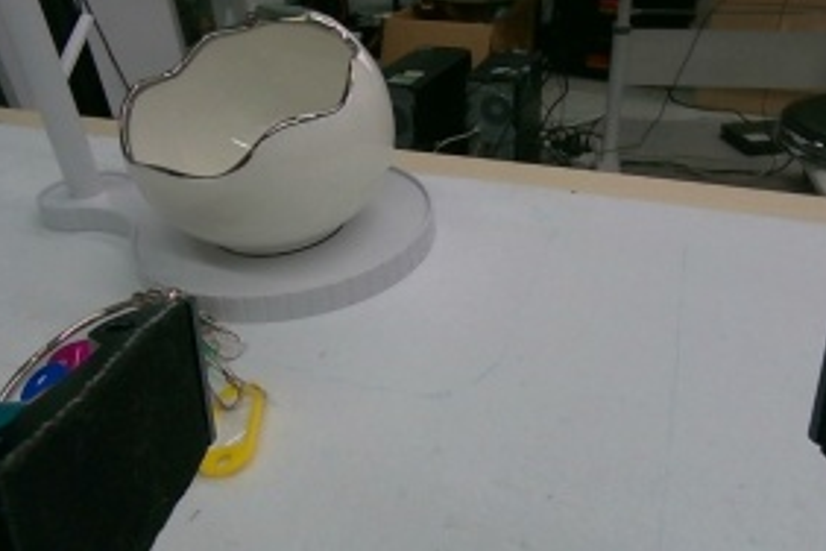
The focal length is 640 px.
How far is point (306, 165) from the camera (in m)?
0.281
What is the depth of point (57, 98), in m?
0.371
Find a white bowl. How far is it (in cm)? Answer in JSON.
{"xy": [224, 127], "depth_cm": 36.1}
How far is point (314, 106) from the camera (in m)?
0.351
